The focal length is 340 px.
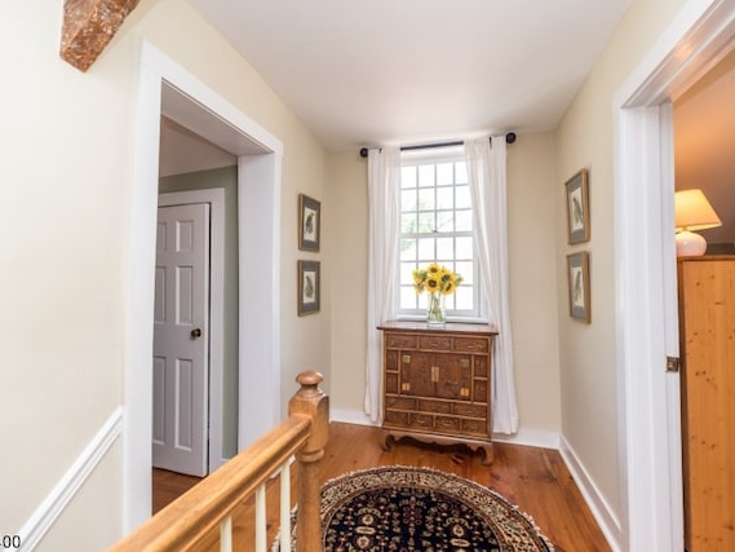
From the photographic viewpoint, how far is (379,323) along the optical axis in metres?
2.98

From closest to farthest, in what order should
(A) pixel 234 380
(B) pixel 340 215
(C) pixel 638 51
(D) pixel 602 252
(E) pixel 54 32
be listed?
1. (E) pixel 54 32
2. (C) pixel 638 51
3. (D) pixel 602 252
4. (A) pixel 234 380
5. (B) pixel 340 215

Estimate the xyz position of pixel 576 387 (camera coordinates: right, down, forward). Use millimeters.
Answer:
(1416, 754, 2311)

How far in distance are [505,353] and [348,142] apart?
2.24 metres

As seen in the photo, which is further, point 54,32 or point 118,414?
point 118,414

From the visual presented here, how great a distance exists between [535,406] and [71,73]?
132 inches

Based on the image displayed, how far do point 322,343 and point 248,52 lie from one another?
2.19 m

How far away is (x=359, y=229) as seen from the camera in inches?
126

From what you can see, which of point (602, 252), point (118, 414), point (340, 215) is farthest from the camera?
point (340, 215)

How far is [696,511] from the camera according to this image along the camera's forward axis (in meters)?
1.50

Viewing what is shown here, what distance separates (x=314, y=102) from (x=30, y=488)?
240 centimetres

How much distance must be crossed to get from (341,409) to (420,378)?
1027mm

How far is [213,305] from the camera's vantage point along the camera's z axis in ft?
8.04

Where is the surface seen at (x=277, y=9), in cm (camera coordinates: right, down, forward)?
(-42, -123, 156)

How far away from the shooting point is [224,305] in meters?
2.43

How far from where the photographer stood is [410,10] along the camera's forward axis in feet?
5.15

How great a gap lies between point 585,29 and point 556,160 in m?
1.20

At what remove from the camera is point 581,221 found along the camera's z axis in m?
2.11

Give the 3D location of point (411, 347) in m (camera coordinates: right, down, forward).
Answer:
(0.33, 0.54, 2.58)

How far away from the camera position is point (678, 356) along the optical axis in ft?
5.00

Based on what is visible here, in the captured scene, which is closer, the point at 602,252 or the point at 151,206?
the point at 151,206

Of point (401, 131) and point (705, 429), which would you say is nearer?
point (705, 429)

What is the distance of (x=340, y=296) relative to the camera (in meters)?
3.25
